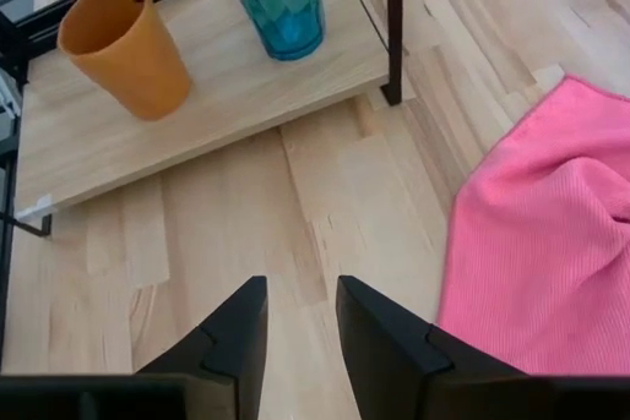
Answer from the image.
When shrinking the frame from the right edge only, which survives the crop longest, the orange mug at (x=119, y=41) or the teal tumbler at (x=288, y=20)?
a: the teal tumbler b: the orange mug
b

If a plate must go to the right of both the teal tumbler at (x=288, y=20) and the orange mug at (x=119, y=41) in the image, which one must it go beside, the teal tumbler at (x=288, y=20) or the orange mug at (x=119, y=41)?
a: the orange mug b: the teal tumbler
b

To hold on to the pink cloth at (x=555, y=282) for as long as possible while panning, which way should the camera go, left or right?
a: left b: right
b

